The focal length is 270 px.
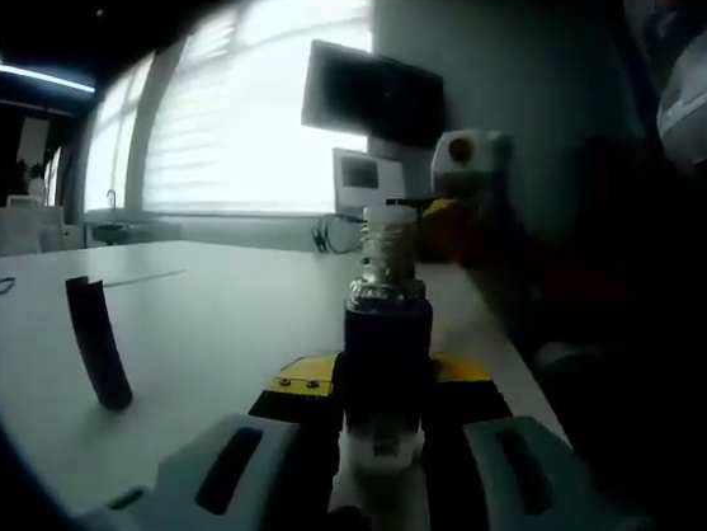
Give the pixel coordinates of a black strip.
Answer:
(98, 342)

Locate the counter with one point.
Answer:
(210,314)

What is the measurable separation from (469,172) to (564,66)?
4.338ft

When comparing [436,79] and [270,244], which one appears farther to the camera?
[270,244]

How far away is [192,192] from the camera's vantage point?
4.517 feet

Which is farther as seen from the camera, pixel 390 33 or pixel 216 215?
pixel 216 215

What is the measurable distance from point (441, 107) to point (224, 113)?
119.4cm

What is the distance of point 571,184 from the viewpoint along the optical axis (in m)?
0.822

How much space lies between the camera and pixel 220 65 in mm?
1216

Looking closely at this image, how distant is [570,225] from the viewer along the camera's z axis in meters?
0.854

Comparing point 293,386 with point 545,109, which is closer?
point 293,386

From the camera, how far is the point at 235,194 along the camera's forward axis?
1296mm

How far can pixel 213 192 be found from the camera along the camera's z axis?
1.332m

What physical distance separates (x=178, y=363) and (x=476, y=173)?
0.341m

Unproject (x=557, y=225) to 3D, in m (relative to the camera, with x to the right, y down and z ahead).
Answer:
(0.854, -0.152, 0.877)

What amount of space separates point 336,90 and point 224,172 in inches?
32.20

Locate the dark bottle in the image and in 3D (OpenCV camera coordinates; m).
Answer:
(386, 327), at (0.011, 0.020, 0.087)

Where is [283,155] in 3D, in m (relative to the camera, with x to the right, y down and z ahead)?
(-0.345, -0.525, 1.194)

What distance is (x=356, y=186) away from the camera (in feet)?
2.937

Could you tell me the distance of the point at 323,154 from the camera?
1143 mm
